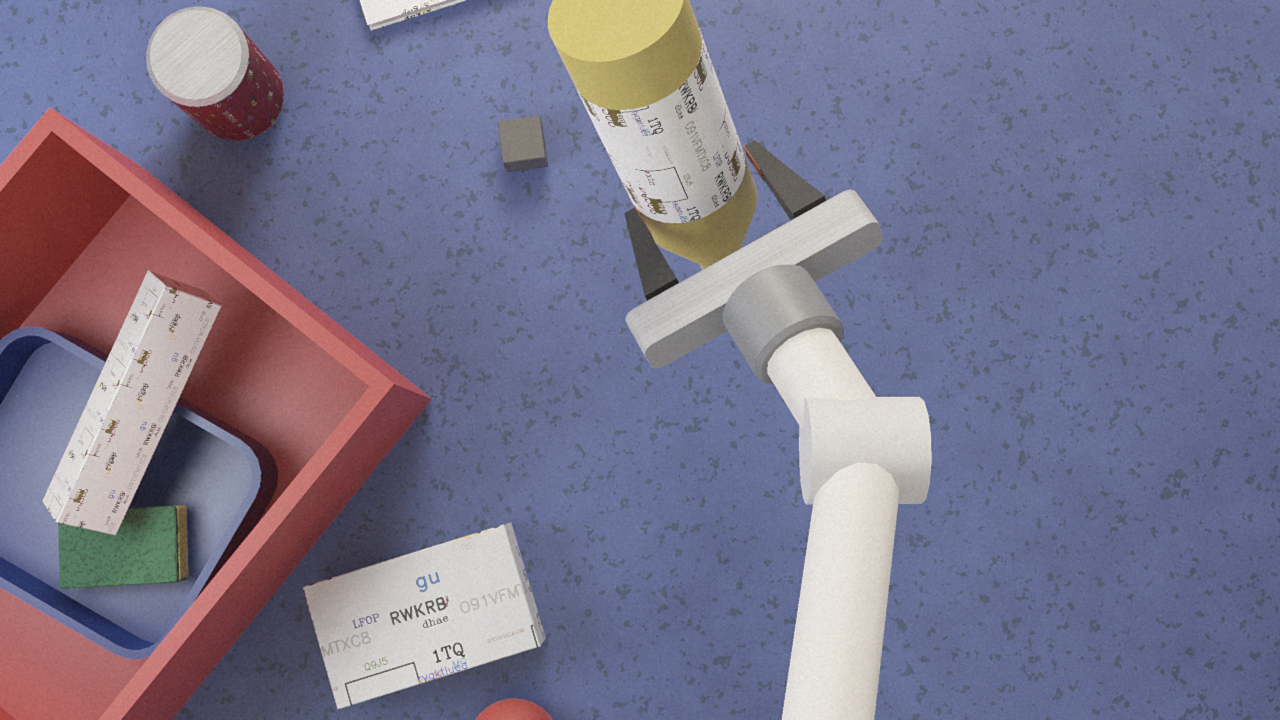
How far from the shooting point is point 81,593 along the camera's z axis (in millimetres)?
1072

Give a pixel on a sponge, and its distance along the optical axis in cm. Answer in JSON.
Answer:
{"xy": [127, 552], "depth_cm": 104.6}

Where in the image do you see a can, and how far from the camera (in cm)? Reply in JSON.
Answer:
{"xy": [215, 73], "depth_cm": 100.2}

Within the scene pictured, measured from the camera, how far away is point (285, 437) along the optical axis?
1086 mm

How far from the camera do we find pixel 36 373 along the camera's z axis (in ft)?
3.566

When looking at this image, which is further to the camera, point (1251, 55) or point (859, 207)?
point (1251, 55)

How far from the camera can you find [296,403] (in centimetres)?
108.8

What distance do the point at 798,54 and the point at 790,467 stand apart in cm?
33.1

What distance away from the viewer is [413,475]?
3.565 feet

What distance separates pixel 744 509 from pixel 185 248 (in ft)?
1.593

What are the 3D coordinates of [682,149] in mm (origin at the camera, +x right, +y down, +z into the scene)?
(24, -120, 791)

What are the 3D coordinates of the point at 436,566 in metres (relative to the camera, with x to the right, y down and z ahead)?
(-0.149, 0.152, 1.022)

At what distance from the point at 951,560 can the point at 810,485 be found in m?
0.403

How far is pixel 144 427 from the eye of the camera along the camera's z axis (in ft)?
3.298

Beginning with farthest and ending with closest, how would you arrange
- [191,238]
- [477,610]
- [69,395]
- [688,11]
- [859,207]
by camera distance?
[69,395] > [477,610] > [191,238] > [859,207] > [688,11]

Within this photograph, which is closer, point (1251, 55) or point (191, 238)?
point (191, 238)

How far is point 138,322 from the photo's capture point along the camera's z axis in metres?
0.993

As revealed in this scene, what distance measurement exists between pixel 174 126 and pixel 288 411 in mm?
247

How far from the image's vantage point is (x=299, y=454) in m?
1.085
